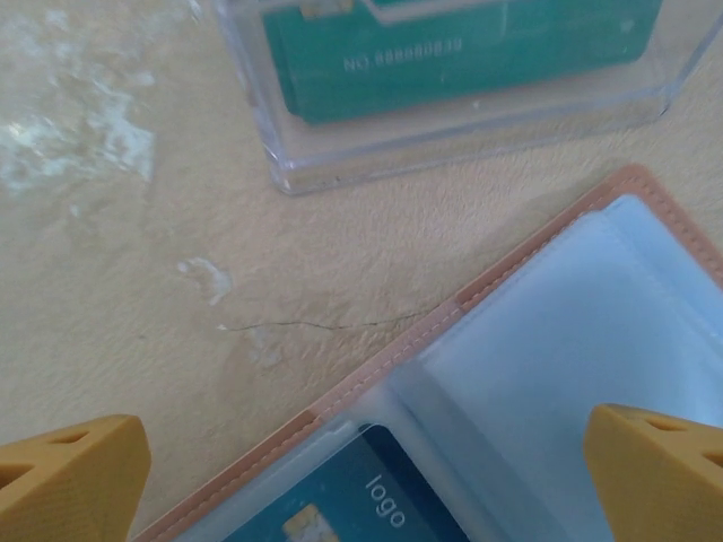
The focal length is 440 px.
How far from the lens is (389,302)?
0.11 metres

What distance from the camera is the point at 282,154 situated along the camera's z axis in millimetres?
117

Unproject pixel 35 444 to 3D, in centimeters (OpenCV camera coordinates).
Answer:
(-5.8, 3.2, 7.8)

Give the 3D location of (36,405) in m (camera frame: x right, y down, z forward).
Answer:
(-0.081, 0.035, 0.111)

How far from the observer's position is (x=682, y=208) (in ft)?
0.37

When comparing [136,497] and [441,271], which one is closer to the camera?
[136,497]

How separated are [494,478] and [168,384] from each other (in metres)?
0.08

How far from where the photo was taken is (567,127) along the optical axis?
0.12m

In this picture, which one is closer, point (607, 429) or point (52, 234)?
point (607, 429)

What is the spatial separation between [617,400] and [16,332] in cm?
15.1

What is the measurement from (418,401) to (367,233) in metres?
0.04

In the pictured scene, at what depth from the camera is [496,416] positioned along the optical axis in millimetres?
102

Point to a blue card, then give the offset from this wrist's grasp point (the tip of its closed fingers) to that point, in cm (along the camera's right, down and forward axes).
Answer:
(339, 514), offset (-0.5, 2.0, 0.3)

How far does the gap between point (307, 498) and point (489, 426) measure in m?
0.04

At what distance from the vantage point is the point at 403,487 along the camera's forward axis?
3.86 inches

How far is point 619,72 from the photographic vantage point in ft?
0.38

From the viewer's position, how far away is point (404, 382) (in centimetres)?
10.3
